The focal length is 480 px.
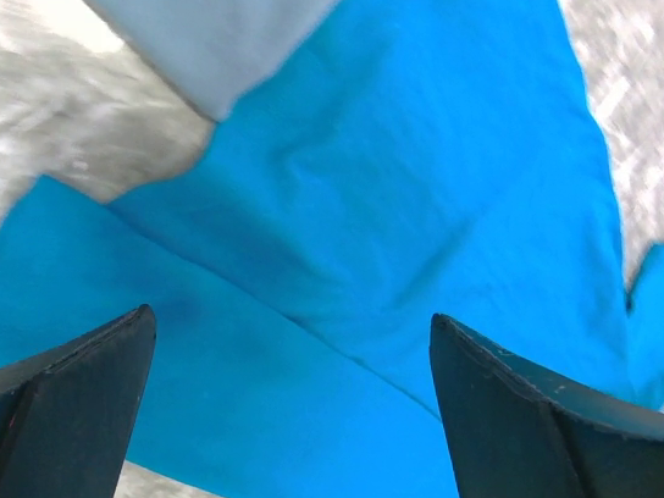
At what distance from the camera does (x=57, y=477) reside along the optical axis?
0.090 m

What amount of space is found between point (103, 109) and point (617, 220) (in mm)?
357

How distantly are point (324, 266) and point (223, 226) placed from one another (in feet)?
0.204

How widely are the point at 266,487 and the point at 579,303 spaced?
0.918 ft

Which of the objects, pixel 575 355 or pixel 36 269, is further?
pixel 575 355

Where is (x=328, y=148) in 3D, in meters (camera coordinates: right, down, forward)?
(-0.002, -0.049, 0.235)

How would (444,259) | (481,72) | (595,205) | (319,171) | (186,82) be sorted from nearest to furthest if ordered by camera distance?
(186,82), (319,171), (481,72), (444,259), (595,205)

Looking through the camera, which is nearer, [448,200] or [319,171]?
[319,171]

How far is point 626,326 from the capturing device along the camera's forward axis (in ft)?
1.402

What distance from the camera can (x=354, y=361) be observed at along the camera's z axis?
292 mm

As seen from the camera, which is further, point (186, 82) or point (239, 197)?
point (239, 197)

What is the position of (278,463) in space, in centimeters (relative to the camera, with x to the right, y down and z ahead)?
(-3.3, 13.2, 28.8)

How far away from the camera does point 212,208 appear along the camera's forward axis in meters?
0.213

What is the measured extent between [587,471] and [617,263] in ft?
1.211

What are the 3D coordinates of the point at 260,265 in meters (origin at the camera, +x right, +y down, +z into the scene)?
(-0.036, 0.008, 0.236)

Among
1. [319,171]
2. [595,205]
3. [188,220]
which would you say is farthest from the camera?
[595,205]

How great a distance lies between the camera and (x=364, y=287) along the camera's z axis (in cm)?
27.5

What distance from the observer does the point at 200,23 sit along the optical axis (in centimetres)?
16.4

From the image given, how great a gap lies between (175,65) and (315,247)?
0.112m

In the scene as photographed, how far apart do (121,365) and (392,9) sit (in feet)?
0.644

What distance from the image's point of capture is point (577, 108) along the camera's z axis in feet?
1.019

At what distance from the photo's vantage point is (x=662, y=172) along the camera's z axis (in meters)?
0.392

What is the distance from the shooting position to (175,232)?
0.685 ft
